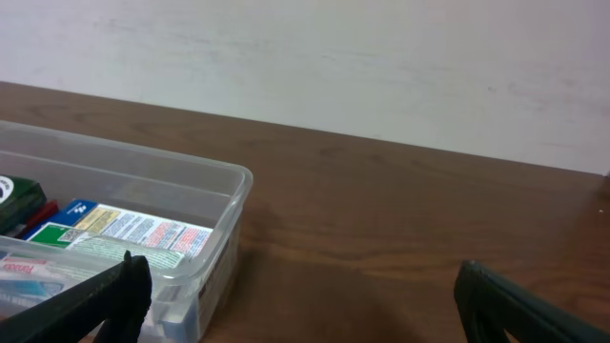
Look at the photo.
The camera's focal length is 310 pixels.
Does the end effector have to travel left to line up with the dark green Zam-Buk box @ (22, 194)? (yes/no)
Yes

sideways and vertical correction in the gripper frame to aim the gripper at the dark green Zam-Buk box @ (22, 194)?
Left 0.240 metres / down 0.057 metres

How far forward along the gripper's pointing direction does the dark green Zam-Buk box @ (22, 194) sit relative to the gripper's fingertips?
About 0.156 metres

